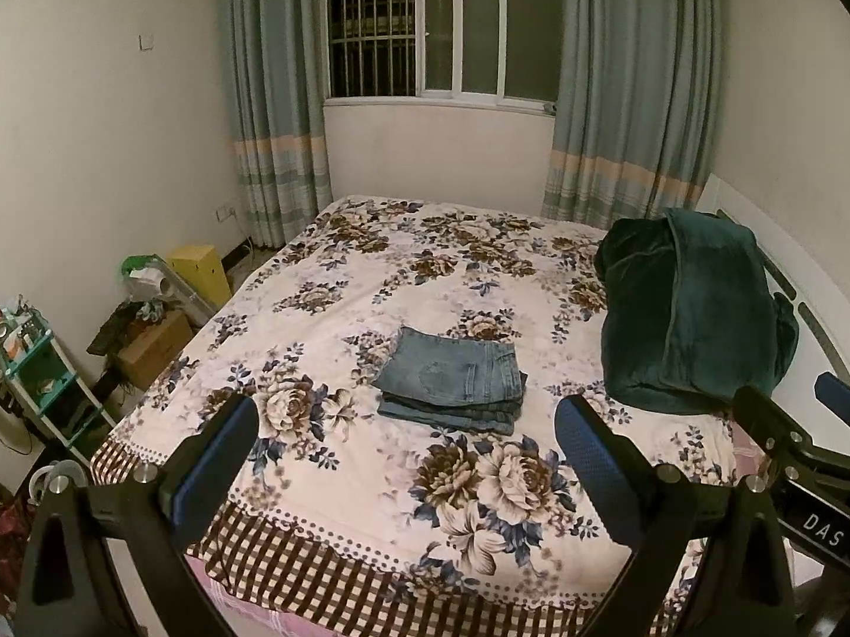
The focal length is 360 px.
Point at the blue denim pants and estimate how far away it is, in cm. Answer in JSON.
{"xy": [452, 379], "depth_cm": 82.1}
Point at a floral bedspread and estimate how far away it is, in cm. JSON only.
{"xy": [402, 267], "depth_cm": 138.7}
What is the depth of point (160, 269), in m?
1.48
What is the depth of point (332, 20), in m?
1.86
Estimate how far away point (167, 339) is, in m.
1.51
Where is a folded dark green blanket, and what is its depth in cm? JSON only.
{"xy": [690, 314], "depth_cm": 76.7}
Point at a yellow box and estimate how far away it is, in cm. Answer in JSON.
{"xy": [202, 270], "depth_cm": 176.7}
